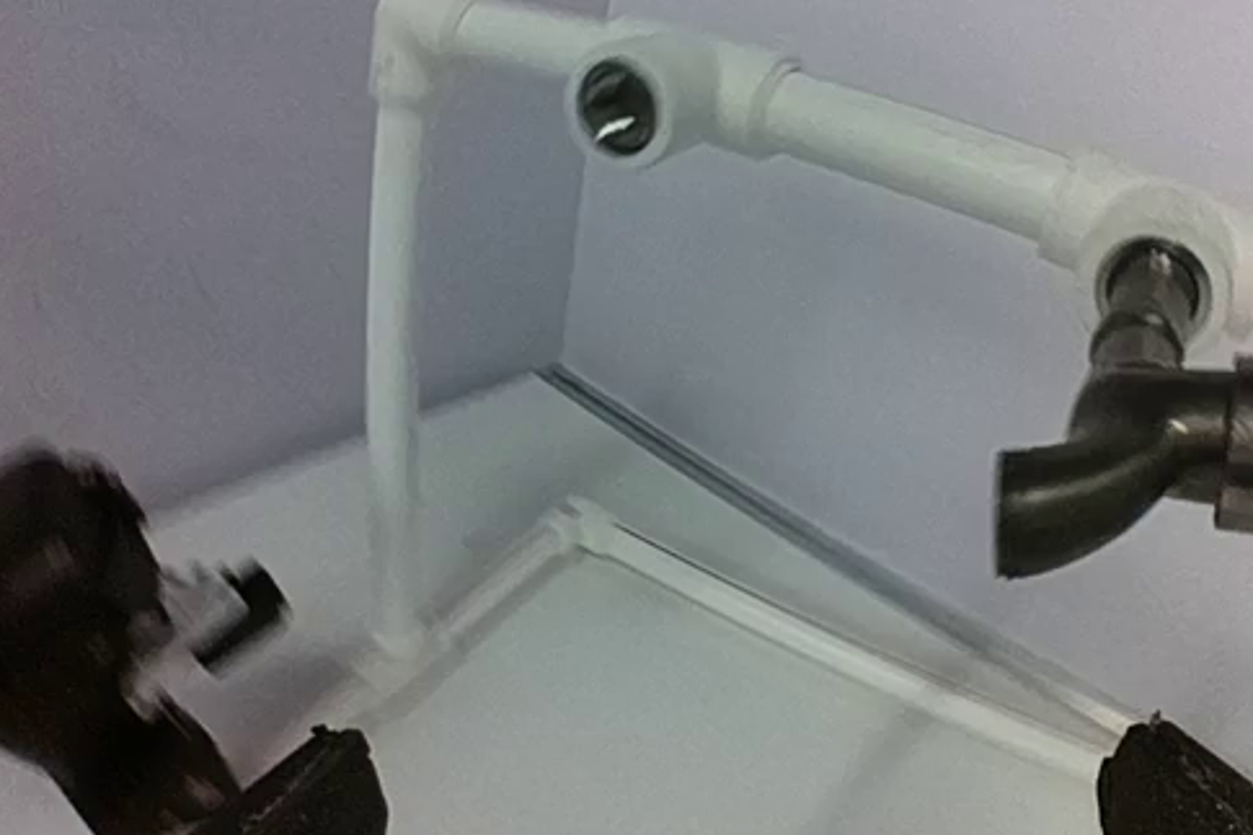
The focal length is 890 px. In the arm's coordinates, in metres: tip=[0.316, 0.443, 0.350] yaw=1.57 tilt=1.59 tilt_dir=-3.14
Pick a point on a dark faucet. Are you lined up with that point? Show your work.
Dark faucet: at (1225, 458)
Where the gripper would land if it went straight down: below the image
Offset right in the image ≈ 0.067 m
Offset up in the image ≈ 0.038 m
Image right, in the arm's axes = (cos(yaw), sin(yaw)) = (cos(1.57), sin(1.57)) = (0.001, 1.000)
Image up, in the arm's axes = (-sin(yaw), cos(yaw)) = (-1.000, 0.001)
Move = offset right * image right + offset up * image up = 0.067 * (0.001, 1.000) + 0.038 * (-1.000, 0.001) = (-0.038, 0.067) m
Goal = tip + move = (0.316, 0.443) + (-0.038, 0.067) = (0.278, 0.510) m
Length of the move = sqrt((-0.038)^2 + 0.067^2) = 0.077 m
Lined up (within 0.02 m)? 0.077 >= 0.02, so no
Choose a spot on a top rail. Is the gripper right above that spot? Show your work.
Top rail: at (915, 148)
Where the gripper would land if it went straight down: below the image
Offset right in the image ≈ 0.040 m
Offset up in the image ≈ 0.174 m
Image right, in the arm's axes = (cos(yaw), sin(yaw)) = (cos(1.57), sin(1.57)) = (0.001, 1.000)
Image up, in the arm's axes = (-sin(yaw), cos(yaw)) = (-1.000, 0.001)
Move = offset right * image right + offset up * image up = 0.040 * (0.001, 1.000) + 0.174 * (-1.000, 0.001) = (-0.174, 0.040) m
Goal = tip + move = (0.316, 0.443) + (-0.174, 0.040) = (0.142, 0.483) m
Length of the move = sqrt((-0.174)^2 + 0.040^2) = 0.179 m
Lined up (within 0.02 m)? 0.179 >= 0.02, so no
